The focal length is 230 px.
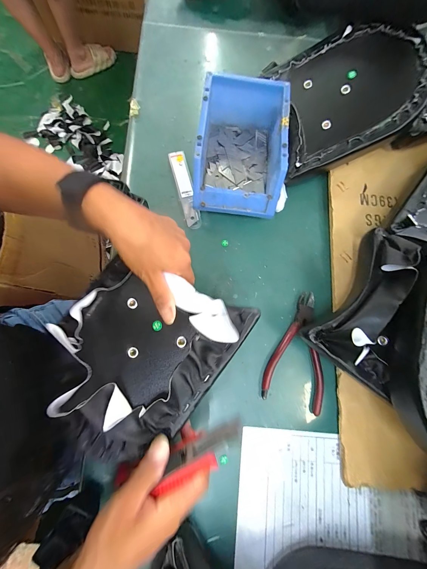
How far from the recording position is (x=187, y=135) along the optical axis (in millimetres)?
378

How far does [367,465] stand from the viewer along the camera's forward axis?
287mm

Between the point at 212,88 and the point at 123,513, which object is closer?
the point at 123,513

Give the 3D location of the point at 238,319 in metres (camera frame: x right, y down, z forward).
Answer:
(0.027, 0.038, 0.251)

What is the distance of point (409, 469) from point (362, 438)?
2.39 inches

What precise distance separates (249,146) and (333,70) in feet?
0.481

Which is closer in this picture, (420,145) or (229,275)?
(229,275)

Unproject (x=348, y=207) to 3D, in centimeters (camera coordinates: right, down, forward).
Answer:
(21.0, -11.9, 36.0)

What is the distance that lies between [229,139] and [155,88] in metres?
0.163

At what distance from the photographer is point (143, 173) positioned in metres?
0.368

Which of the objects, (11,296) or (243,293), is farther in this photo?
(11,296)

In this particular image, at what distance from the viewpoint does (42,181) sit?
0.226m

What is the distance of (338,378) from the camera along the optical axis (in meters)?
0.307

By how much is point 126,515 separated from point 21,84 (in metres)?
1.828

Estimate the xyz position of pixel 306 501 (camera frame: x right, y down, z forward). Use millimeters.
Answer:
(114, 267, 284)

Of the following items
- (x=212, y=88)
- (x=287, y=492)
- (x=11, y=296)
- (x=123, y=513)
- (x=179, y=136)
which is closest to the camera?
(x=123, y=513)

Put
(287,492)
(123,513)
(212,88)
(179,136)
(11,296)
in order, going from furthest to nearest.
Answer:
(11,296) > (179,136) > (212,88) > (287,492) > (123,513)

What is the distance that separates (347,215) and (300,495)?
15.19 inches

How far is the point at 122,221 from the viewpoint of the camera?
0.211 metres

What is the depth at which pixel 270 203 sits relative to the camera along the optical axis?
0.320 m

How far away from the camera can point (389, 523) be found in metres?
0.286

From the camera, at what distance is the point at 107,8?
1030mm

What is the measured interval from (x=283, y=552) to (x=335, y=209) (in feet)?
1.480
